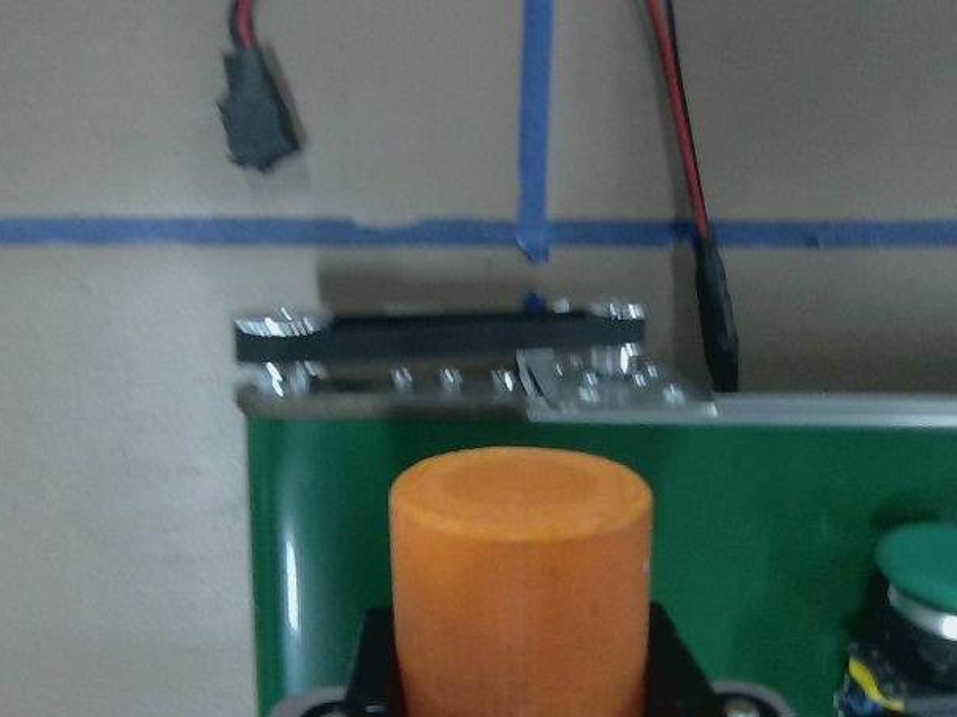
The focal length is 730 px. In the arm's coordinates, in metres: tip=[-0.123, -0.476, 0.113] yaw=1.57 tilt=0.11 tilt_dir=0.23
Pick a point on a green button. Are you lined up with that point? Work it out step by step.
Green button: pixel (916, 554)
Where the gripper would land: (479, 459)
Gap right in the picture ≈ 0.120 m
Gap up in the picture ≈ -0.005 m
Picture right, in the arm's axes = (cos(yaw), sin(yaw)) = (cos(1.57), sin(1.57)) = (0.001, 1.000)
Picture up, in the arm's axes = (-sin(yaw), cos(yaw)) = (-1.000, 0.001)
Move = gap right × picture right + gap up × picture up = 0.120 × (0.001, 1.000) + (-0.005) × (-1.000, 0.001) = (0.005, 0.120) m
New position = tip + move = (-0.123, -0.476) + (0.005, 0.120) = (-0.118, -0.356) m
Distance to move = √(0.005² + 0.120²) = 0.120 m
Lined up (within 0.02 m)? 0.120 ≥ 0.02, so no
